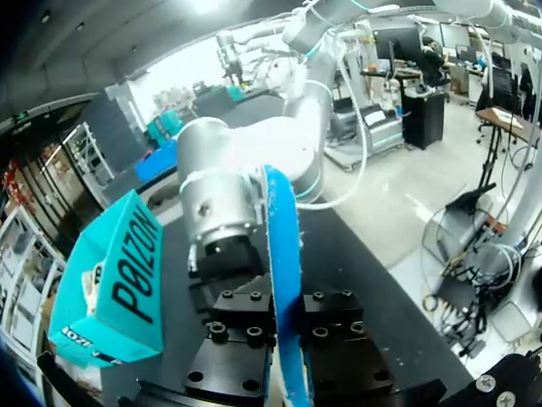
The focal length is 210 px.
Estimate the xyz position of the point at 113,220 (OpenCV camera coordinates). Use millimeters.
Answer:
(-500, 55, 508)

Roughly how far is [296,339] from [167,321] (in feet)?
1.182

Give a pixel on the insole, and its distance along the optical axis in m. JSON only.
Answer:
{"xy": [282, 244], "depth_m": 0.089}

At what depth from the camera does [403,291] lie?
0.230 meters

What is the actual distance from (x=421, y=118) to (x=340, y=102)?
908mm

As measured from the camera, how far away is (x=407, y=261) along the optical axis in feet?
2.793

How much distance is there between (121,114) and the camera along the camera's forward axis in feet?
4.054

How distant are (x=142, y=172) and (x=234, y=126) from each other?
2.383ft

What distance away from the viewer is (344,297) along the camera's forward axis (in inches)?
3.09

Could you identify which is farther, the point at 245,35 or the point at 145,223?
the point at 245,35

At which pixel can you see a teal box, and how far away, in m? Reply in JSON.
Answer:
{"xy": [116, 274], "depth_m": 0.275}

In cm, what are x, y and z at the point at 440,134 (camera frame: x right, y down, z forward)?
(175.3, -72.1, 151.8)

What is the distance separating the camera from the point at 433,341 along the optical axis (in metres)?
0.155

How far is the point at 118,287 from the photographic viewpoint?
0.858 feet

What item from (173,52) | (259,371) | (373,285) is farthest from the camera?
(173,52)

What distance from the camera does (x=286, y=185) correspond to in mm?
93

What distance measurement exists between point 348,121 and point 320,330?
225.8 cm

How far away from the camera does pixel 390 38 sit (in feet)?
3.937

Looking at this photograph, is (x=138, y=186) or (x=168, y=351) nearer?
(x=168, y=351)
